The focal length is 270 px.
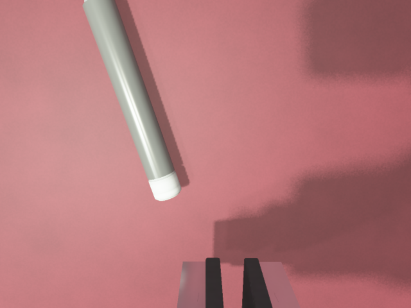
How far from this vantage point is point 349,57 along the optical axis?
0.372 ft

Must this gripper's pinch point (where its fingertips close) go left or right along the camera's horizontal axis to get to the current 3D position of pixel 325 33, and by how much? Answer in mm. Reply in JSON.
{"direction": "right", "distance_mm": 39}

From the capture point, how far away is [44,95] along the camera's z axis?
0.379 feet

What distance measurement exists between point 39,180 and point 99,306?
0.070m

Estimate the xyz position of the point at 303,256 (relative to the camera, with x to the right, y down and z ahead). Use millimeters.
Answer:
(48, 50, 132)

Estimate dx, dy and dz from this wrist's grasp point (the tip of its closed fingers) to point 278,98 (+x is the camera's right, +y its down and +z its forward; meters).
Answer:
(0.022, -0.075, 0.011)

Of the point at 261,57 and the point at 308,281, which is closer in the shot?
the point at 261,57

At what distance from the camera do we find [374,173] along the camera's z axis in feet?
0.407

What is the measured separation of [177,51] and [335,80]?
0.068 meters

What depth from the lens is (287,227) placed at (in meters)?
0.129

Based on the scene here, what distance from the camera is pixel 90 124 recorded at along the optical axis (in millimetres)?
118

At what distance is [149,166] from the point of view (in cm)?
11.0

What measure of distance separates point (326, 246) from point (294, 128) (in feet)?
0.197

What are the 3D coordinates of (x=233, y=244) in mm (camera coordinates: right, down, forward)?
(13, 44, 131)

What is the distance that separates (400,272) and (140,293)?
12.9cm

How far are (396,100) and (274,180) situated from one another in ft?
0.203

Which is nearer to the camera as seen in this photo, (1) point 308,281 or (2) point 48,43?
(2) point 48,43

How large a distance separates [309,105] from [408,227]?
7.7 cm

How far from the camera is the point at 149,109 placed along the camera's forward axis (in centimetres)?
10.8

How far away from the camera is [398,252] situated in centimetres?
13.3

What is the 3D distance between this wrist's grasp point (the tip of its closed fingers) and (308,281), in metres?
0.052

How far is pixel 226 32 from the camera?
0.111m

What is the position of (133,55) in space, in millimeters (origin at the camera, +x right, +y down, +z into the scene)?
(-28, -38, 105)
